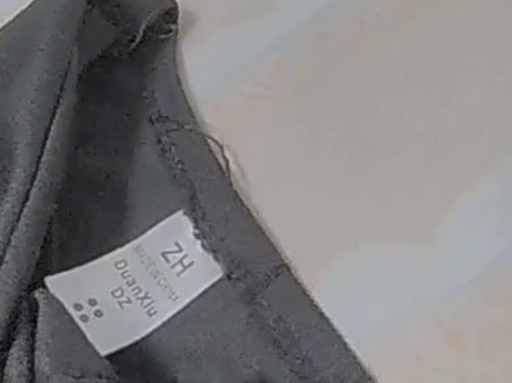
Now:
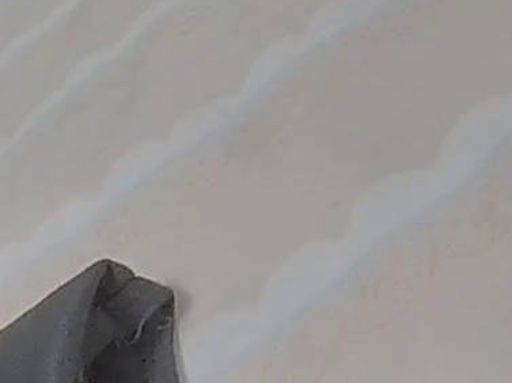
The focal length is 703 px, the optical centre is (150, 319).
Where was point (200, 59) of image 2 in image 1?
out of view
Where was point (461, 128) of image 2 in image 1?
out of view
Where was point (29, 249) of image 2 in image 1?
out of view
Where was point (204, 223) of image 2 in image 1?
out of view
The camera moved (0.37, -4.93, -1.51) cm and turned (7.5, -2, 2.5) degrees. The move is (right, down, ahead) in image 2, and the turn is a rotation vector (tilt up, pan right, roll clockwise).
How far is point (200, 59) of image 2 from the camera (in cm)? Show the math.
In image 1: out of view, so can't triangulate
Estimated depth ≈ 24.5 cm
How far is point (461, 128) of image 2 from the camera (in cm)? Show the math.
In image 1: out of view, so can't triangulate
Estimated depth ≈ 16.9 cm
